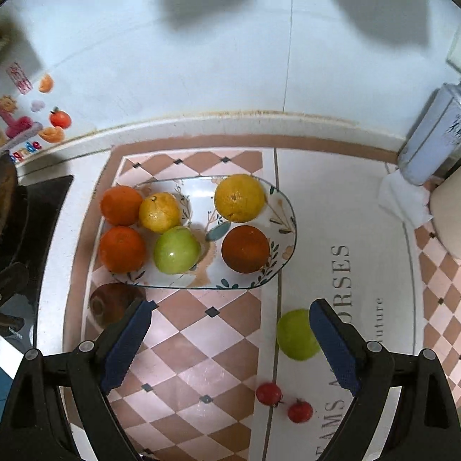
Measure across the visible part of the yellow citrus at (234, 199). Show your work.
True size ≈ 6.1 cm
Edge pixels: (215, 207), (263, 189)
Size in the image = √((263 − 215)² + (207 − 189)²) = 51 px
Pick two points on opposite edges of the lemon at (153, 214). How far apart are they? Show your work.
True size ≈ 5.5 cm
Edge pixels: (139, 221), (179, 204)
Size in the image = √((179 − 139)² + (221 − 204)²) = 43 px
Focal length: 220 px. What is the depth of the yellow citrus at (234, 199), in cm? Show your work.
Distance from the camera = focal length × true size / size in the image = 220 × 6.1 / 51 = 26.3 cm
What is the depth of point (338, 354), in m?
0.072
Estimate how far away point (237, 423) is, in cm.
20.6
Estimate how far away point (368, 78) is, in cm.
21.2
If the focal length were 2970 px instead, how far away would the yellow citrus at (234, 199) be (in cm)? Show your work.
Distance from the camera = focal length × true size / size in the image = 2970 × 6.1 / 51 = 355.2 cm
